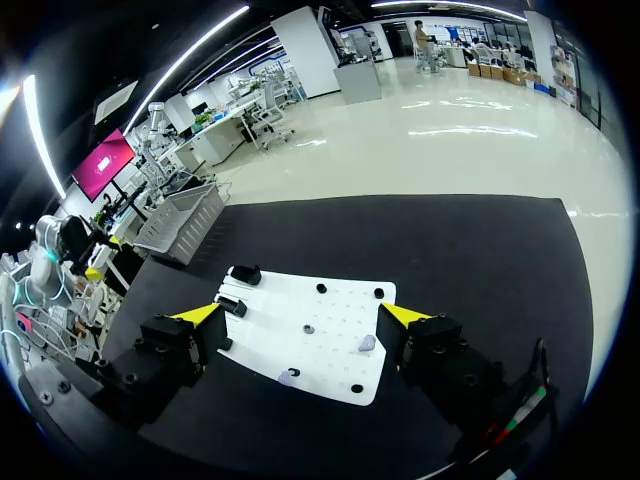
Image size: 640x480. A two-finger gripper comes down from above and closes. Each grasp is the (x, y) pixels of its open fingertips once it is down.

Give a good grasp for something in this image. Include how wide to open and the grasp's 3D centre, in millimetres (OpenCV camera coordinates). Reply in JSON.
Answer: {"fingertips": [[244, 298], [255, 261]], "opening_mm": 75, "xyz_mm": [-99, 78, 348]}

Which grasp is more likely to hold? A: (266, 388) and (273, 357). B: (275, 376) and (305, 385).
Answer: B

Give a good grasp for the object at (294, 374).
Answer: [[288, 392], [294, 360]]

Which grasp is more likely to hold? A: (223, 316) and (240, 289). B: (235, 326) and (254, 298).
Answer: B

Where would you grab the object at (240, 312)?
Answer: [[242, 323], [248, 302]]

